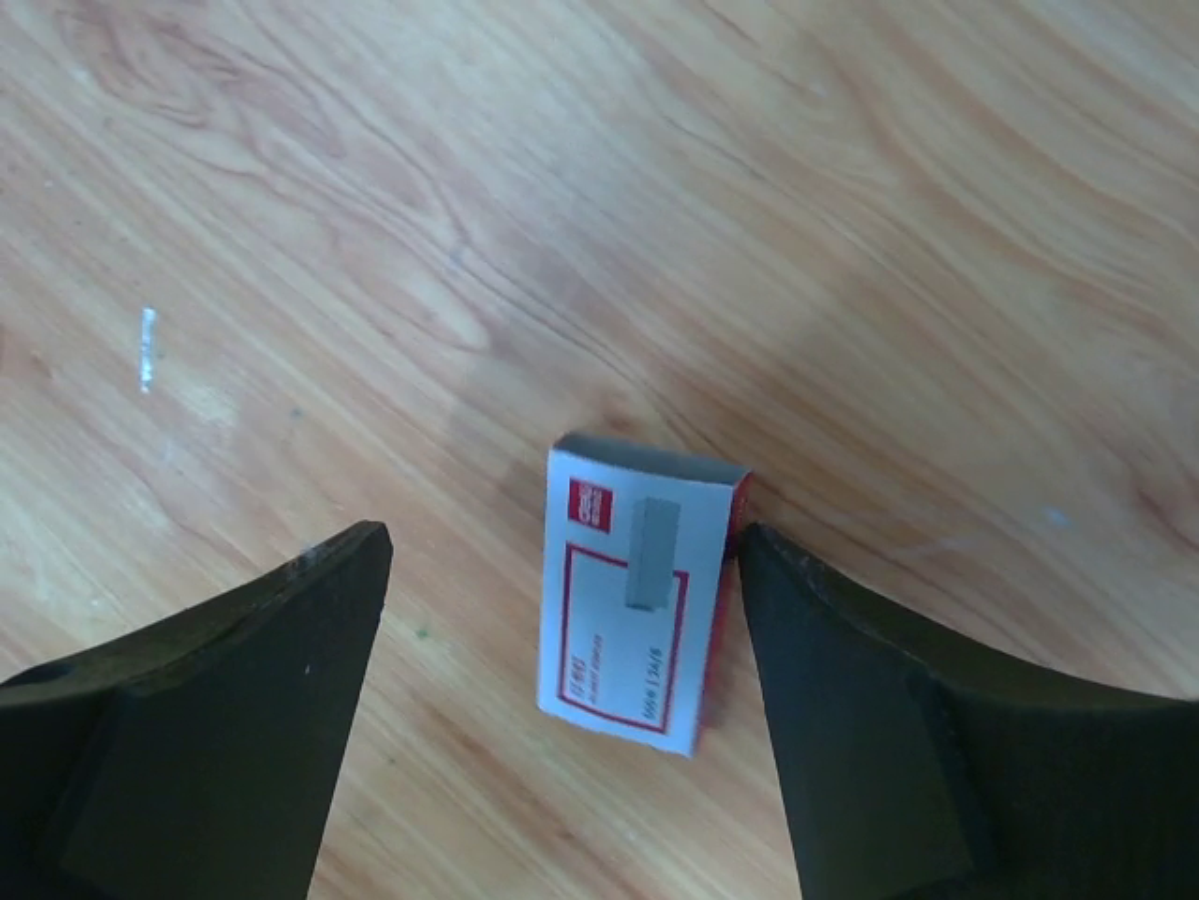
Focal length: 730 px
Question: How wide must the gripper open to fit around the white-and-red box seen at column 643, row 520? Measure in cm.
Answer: 3.8 cm.

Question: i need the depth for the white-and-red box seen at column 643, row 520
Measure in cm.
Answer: 14.5 cm.

